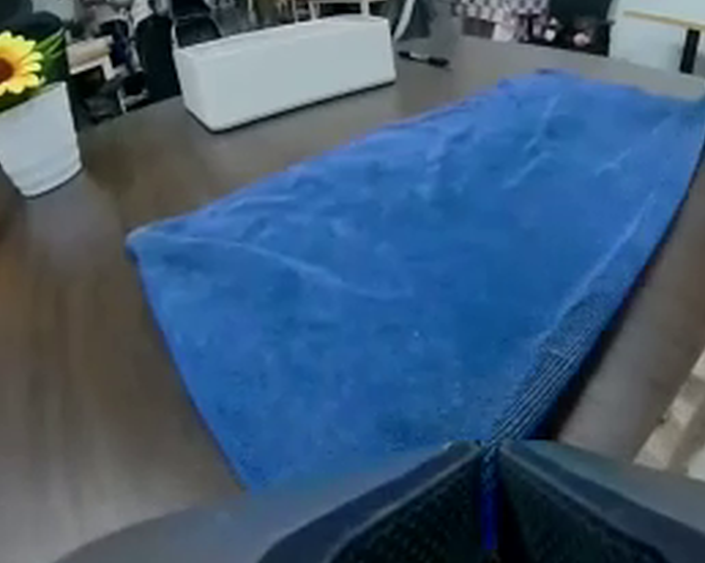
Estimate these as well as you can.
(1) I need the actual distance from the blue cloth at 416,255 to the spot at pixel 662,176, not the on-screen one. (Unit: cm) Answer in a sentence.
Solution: The 3D distance between the blue cloth at 416,255 and the spot at pixel 662,176 comes to 20.1 cm.
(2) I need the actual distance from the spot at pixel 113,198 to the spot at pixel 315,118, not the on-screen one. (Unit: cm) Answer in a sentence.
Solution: The 3D distance between the spot at pixel 113,198 and the spot at pixel 315,118 comes to 22.3 cm.
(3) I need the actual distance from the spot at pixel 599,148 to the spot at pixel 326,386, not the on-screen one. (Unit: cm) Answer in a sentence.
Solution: The 3D distance between the spot at pixel 599,148 and the spot at pixel 326,386 comes to 28.3 cm.
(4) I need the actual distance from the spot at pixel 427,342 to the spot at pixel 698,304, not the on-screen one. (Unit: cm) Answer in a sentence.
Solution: The 3D distance between the spot at pixel 427,342 and the spot at pixel 698,304 comes to 13.5 cm.
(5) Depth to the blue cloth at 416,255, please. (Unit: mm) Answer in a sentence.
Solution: The camera is separated from the blue cloth at 416,255 by 223 mm.
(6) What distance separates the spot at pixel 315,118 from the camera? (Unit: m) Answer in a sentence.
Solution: From where the picture was taken, the spot at pixel 315,118 is about 0.456 m away.
